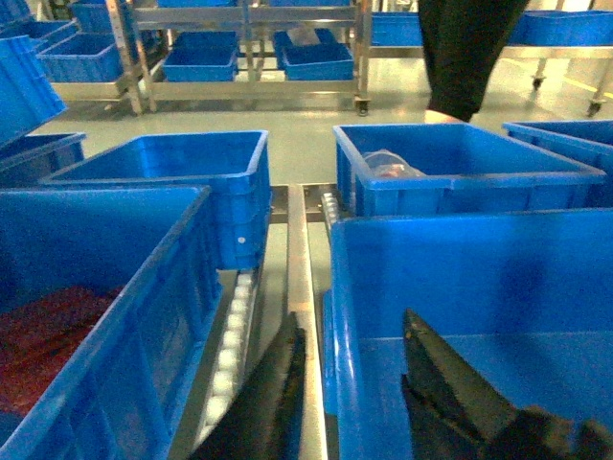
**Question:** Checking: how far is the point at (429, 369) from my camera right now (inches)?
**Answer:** Depth: 3.2 in.

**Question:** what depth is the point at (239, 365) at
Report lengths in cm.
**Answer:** 45.9 cm or so.

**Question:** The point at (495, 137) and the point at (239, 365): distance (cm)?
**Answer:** approx 70.7 cm

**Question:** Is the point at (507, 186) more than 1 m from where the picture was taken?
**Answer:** no

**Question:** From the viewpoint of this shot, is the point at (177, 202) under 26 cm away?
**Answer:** no

